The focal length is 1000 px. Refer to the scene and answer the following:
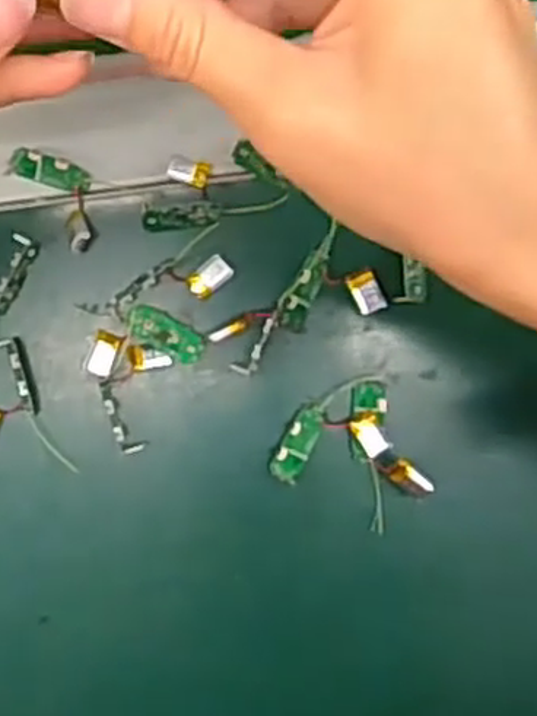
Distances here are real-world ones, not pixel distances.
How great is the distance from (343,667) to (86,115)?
8.53 inches

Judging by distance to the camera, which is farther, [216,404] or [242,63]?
[216,404]

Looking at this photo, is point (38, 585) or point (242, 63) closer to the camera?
point (242, 63)

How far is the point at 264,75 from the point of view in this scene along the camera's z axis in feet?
0.698

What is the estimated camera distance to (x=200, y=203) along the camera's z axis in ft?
1.146

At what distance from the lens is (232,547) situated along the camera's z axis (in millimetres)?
362

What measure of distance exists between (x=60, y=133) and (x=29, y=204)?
28mm

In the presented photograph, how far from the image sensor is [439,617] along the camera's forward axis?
1.196ft

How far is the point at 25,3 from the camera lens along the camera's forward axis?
0.215 m

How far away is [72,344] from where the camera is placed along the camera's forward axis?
0.353m

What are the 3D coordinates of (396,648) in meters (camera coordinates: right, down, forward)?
(0.044, 0.102, 0.363)

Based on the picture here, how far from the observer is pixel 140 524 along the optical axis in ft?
1.181

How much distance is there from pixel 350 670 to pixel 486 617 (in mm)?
51

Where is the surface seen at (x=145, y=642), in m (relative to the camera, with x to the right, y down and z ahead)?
(-0.046, 0.104, 0.363)

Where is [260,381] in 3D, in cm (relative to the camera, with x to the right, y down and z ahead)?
(-0.4, 0.8, 35.8)

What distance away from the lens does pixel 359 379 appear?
1.181ft

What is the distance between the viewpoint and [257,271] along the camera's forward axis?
35.6 centimetres

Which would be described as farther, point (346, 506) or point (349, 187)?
point (346, 506)

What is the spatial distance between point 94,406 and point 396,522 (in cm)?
11.5

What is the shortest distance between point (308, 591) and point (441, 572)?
0.154 feet

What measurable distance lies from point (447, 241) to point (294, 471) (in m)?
0.158
